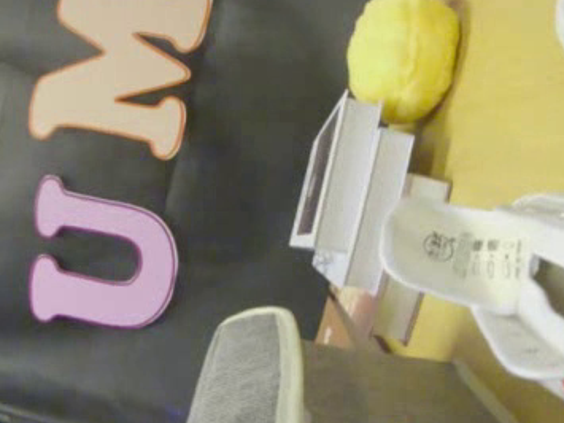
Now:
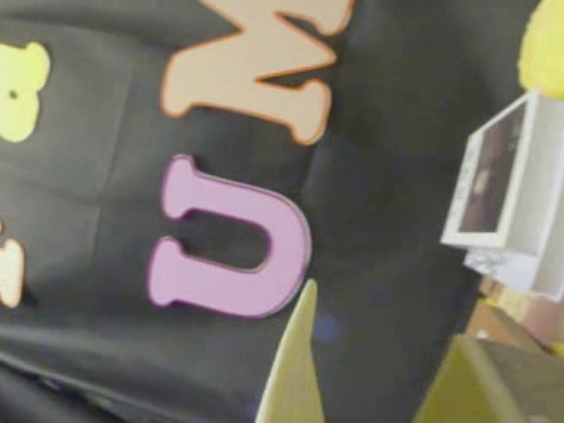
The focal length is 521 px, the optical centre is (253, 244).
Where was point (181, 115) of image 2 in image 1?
[48, 137]
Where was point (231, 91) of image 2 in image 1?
[93, 112]
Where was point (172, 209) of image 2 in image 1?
[45, 227]
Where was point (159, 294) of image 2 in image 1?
[41, 310]
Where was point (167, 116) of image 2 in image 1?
[35, 139]
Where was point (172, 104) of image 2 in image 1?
[38, 127]
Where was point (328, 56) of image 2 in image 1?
[183, 73]
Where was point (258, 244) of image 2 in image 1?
[128, 256]
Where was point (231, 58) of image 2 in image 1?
[92, 79]
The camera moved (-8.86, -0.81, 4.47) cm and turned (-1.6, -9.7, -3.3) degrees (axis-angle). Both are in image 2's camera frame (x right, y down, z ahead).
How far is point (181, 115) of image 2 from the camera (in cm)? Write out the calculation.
Match in image 1: (48, 137)
Lens distortion: too large to triangulate
Depth ≈ 97.4 cm
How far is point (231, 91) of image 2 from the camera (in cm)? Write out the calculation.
Match in image 1: (93, 112)
Lens distortion: too large to triangulate
Depth ≈ 94.2 cm
